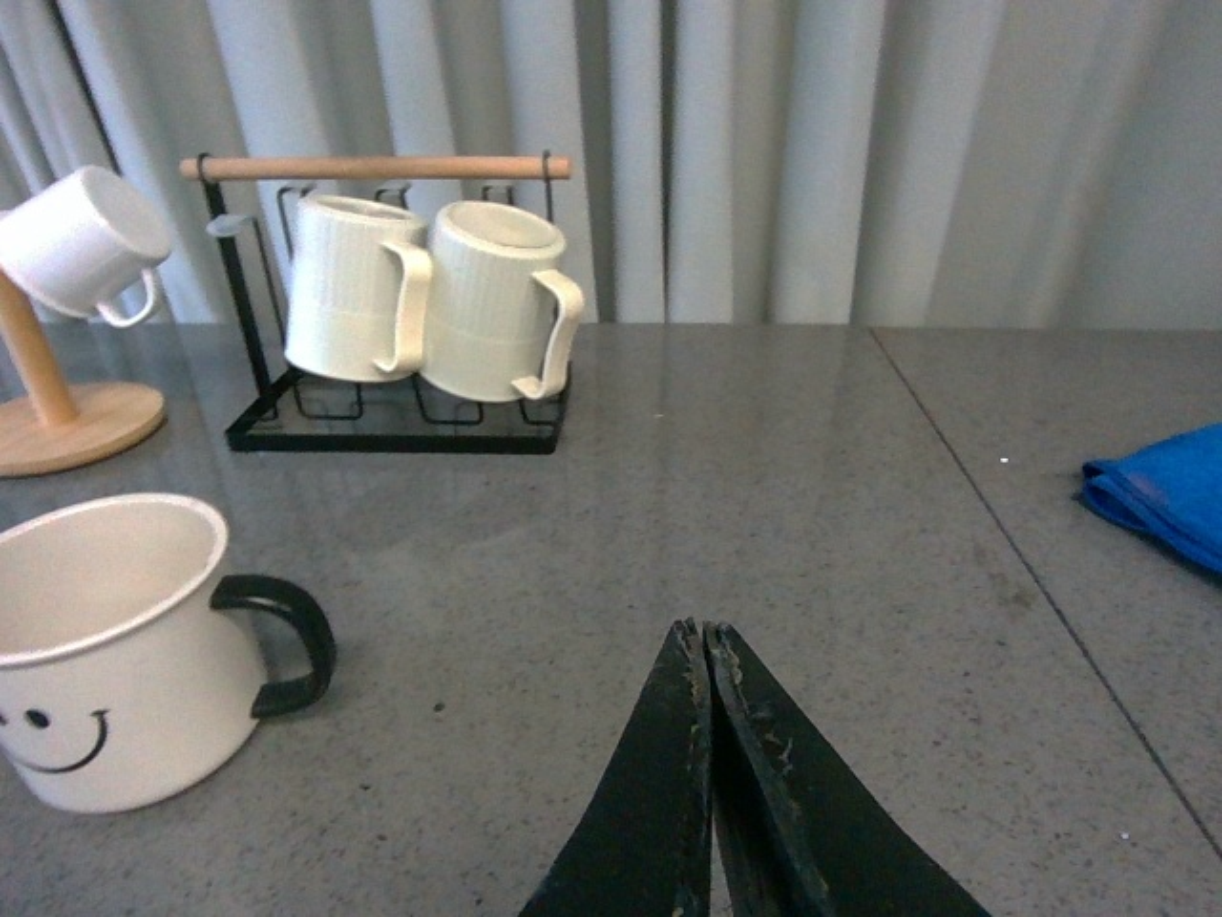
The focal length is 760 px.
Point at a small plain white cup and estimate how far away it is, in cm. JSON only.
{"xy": [363, 268], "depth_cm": 42.9}
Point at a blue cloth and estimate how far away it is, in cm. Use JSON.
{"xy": [1159, 491], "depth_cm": 41.3}
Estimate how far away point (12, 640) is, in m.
0.275
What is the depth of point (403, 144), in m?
0.648
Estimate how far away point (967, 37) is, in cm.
58.4
